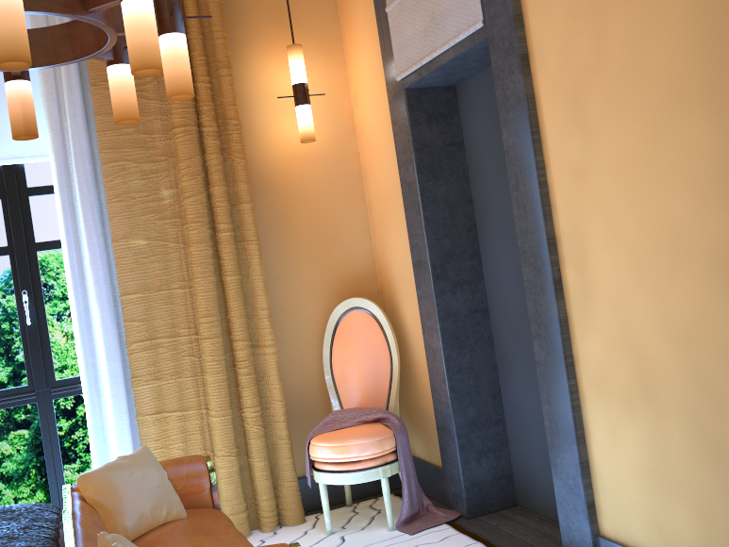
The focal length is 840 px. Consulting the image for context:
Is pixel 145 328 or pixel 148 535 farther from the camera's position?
pixel 145 328

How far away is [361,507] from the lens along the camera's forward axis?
4.60 metres

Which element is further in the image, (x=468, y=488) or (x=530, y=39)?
(x=468, y=488)

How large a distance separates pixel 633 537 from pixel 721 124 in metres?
1.50

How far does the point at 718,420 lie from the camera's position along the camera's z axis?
250 cm

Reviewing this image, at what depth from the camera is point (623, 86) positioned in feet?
8.75

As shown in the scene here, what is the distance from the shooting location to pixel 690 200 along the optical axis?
247cm

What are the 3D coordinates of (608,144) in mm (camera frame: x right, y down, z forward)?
(816, -430, 2781)

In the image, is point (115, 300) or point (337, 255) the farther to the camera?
point (337, 255)

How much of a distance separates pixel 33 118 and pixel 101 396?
1.79m

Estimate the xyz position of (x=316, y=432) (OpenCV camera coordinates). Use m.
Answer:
(-0.25, 0.81, 4.30)

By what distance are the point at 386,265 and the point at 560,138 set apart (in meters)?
1.90

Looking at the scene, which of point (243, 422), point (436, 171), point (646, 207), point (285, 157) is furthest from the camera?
point (285, 157)

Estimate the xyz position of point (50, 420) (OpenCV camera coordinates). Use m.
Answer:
(-1.68, 0.79, 4.51)

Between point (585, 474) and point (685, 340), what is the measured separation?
32.0 inches

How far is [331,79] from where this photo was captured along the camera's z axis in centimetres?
485

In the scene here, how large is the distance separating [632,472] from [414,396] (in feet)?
6.11

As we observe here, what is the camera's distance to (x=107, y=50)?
8.86ft

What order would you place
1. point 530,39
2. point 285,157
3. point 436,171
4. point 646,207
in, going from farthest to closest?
point 285,157 > point 436,171 > point 530,39 > point 646,207

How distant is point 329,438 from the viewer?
164 inches

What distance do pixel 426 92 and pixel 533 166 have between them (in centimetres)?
118

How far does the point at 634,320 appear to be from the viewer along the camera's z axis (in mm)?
2793

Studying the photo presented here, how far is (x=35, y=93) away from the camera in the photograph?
14.8 ft
